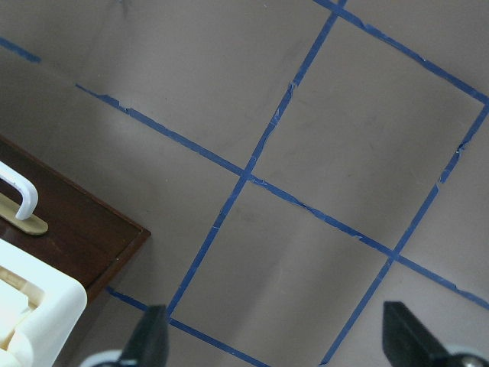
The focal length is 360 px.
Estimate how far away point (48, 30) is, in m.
0.447
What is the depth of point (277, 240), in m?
0.496
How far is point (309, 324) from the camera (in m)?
0.519
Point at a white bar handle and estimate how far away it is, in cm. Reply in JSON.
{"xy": [11, 176], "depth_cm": 31.5}
